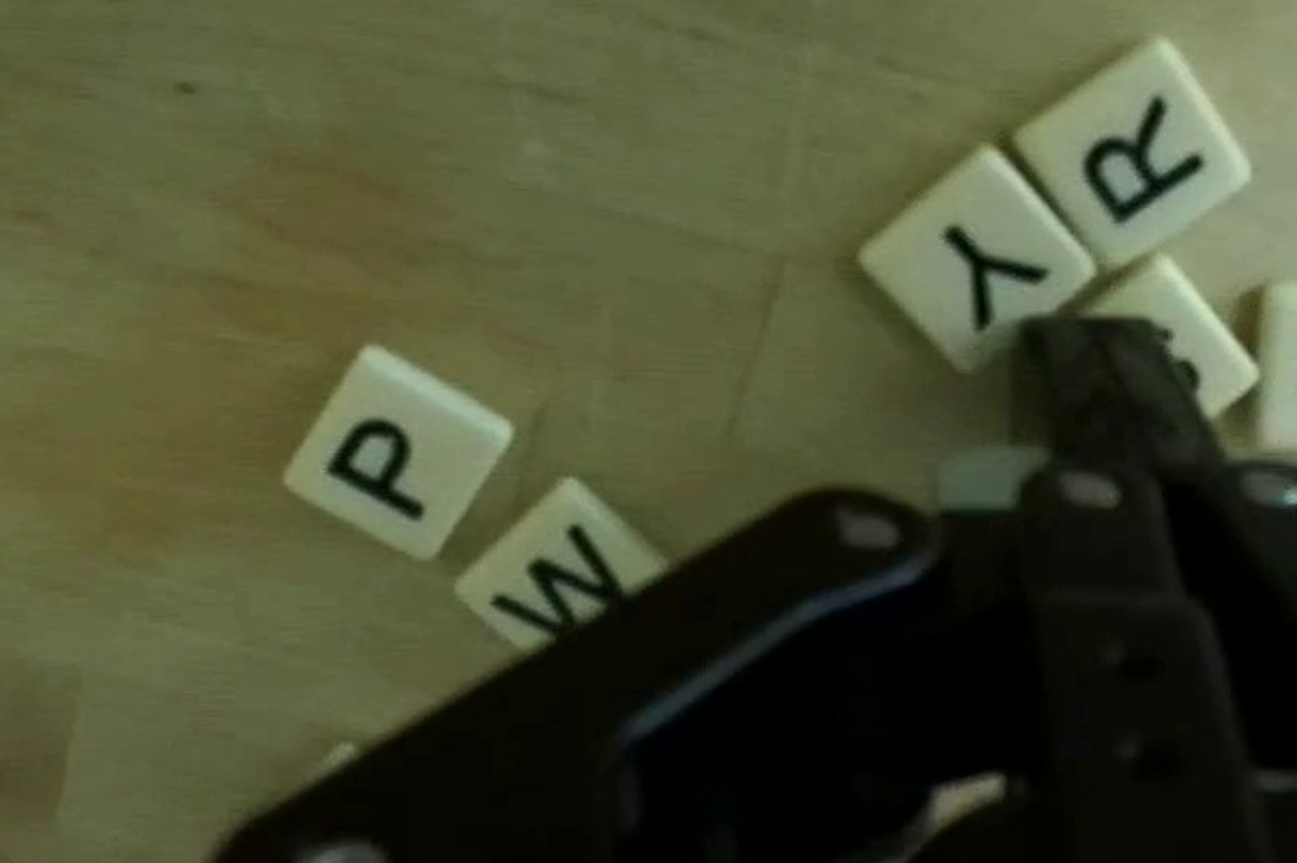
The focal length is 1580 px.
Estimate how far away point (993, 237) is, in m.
0.166
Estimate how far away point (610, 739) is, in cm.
9.6
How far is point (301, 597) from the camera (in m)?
0.180
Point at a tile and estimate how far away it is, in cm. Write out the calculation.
Location: (1182, 325)
Edges: (1117, 278), (1253, 386)
Size in pixels = sqrt((1253 - 1117)^2 + (386 - 278)^2) = 174 px
True size ≈ 2.0 cm
Depth = focal length * true size / size in pixels = 1580 * 2.0 / 174 = 18.2 cm
